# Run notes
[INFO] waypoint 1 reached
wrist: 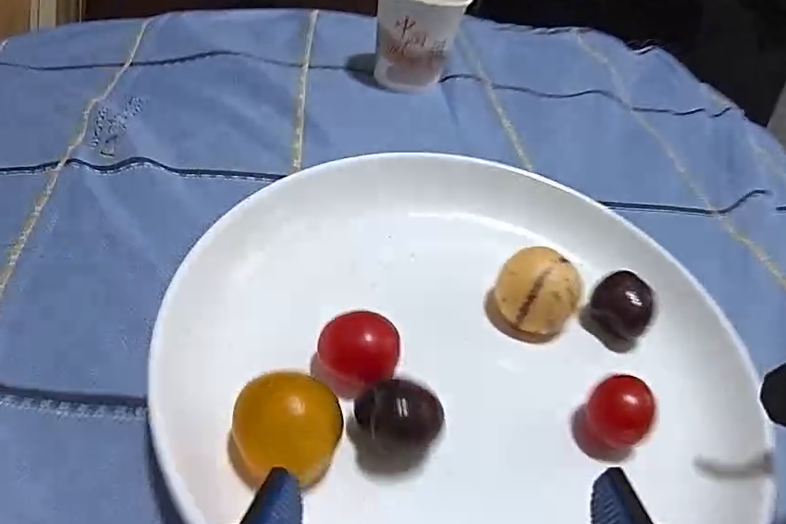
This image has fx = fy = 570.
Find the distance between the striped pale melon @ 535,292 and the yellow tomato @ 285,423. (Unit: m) They're about 0.125 metres apart.
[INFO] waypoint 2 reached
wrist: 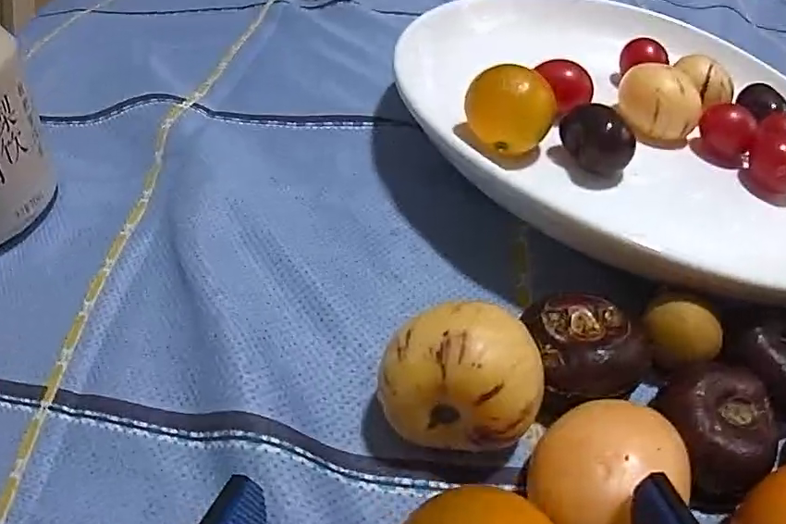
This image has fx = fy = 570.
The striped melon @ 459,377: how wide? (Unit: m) It's about 0.041 metres across.
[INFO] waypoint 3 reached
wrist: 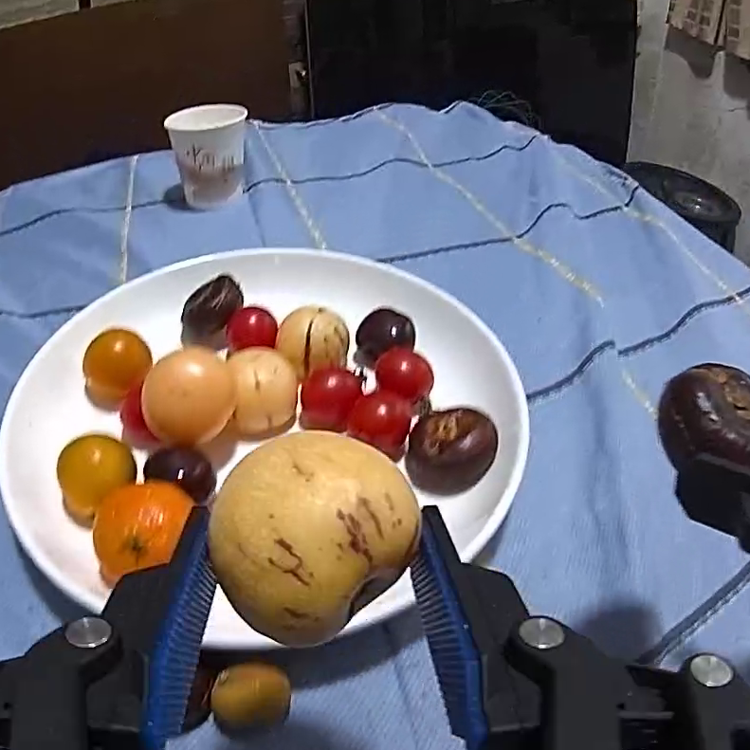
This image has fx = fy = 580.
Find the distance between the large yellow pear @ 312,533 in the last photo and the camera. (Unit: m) Close to 0.093 metres.
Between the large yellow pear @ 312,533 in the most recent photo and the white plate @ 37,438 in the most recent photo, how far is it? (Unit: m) Roughly 0.224 metres in a straight line.
